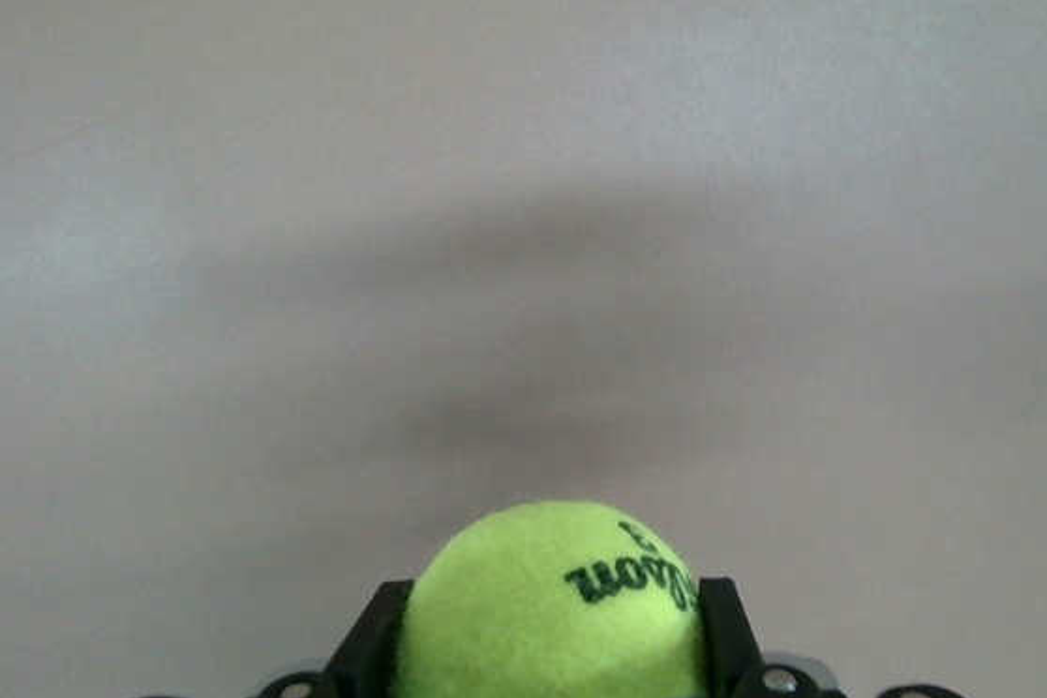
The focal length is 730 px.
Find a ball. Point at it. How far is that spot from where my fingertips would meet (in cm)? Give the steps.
Where the fingertips would meet: at (557, 608), depth ≈ 16.4 cm
Ball: at (548, 642), depth ≈ 12.5 cm
Ahead = object depth − fingertip depth = 12.5 − 16.4 = -3.9 cm
Right of the fingertips ≈ 0.1 cm
Down from the fingertips ≈ -0.8 cm
Distance = √(ahead² + right² + down²) = √((-3.9)² + 0.1² + (-0.8)²) = 4.0 cm
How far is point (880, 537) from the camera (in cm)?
34.5
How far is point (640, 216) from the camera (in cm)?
31.4
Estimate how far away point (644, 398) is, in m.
0.334
